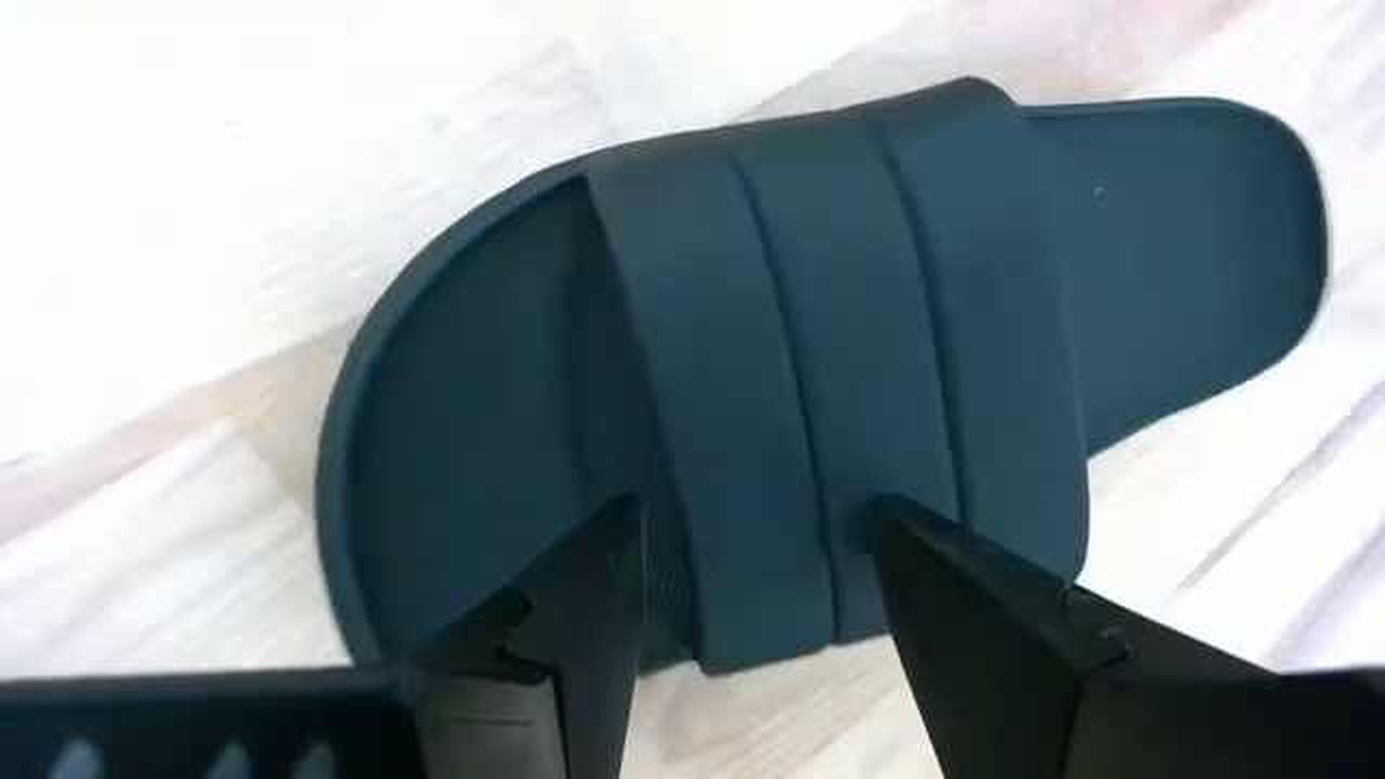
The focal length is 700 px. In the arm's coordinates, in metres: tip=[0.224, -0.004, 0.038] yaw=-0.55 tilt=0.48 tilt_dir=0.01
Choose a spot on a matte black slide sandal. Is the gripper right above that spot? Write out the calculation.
Matte black slide sandal: at (823, 412)
Where the gripper would land: (756, 514)
Error right in the image: about 0.010 m
Error up in the image: about 0.017 m
Image right, in the arm's axes = (cos(yaw), sin(yaw)) = (cos(-0.55), sin(-0.55)) = (0.853, -0.523)
Image up, in the arm's axes = (-sin(yaw), cos(yaw)) = (0.523, 0.853)
Move = error right * image right + error up * image up = 0.010 * (0.853, -0.523) + 0.017 * (0.523, 0.853) = (0.017, 0.009) m
New position = tip + move = (0.224, -0.004) + (0.017, 0.009) = (0.241, 0.005) m
Length of the move = sqrt(0.017^2 + 0.009^2) = 0.019 m
Lined up (within 0.02 m)? 0.019 < 0.02, so yes
